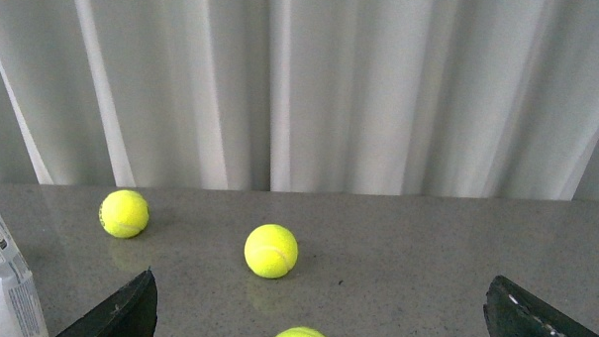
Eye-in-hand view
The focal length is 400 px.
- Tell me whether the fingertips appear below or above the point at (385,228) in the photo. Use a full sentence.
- The fingertips appear below the point at (385,228) in the photo.
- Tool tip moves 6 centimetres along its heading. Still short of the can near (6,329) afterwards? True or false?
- true
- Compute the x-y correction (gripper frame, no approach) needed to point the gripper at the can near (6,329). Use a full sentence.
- To center the can near (6,329) on the tool axis, the gripper moves 9.0 inches to the left and 7.1 inches down.
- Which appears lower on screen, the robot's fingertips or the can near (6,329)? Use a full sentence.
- The can near (6,329) is lower in the frame.
